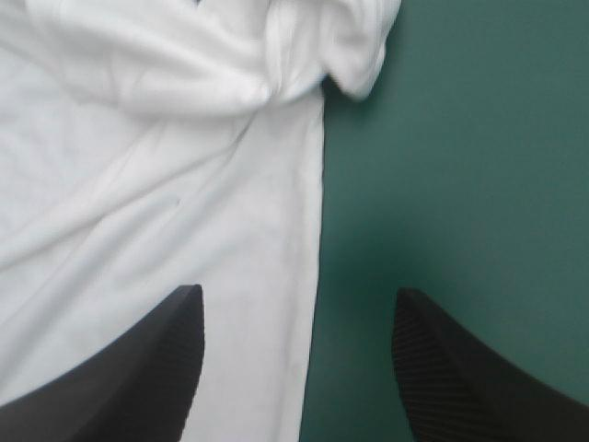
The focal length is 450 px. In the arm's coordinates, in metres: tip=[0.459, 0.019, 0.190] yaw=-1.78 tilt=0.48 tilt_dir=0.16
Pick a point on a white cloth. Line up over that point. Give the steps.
White cloth: at (162, 120)
Where the gripper would land: (334, 282)
Offset right in the image ≈ -0.097 m
Offset up in the image ≈ 0.085 m
Image right, in the arm's axes = (cos(yaw), sin(yaw)) = (cos(-1.78), sin(-1.78)) = (-0.208, -0.978)
Image up, in the arm's axes = (-sin(yaw), cos(yaw)) = (0.978, -0.208)
Move = offset right * image right + offset up * image up = -0.097 * (-0.208, -0.978) + 0.085 * (0.978, -0.208) = (0.103, 0.077) m
Goal = tip + move = (0.459, 0.019) + (0.103, 0.077) = (0.562, 0.096) m
Distance to move = sqrt(0.103^2 + 0.077^2) = 0.129 m
Lined up before moving (within 0.02 m)? 0.129 >= 0.02, so no
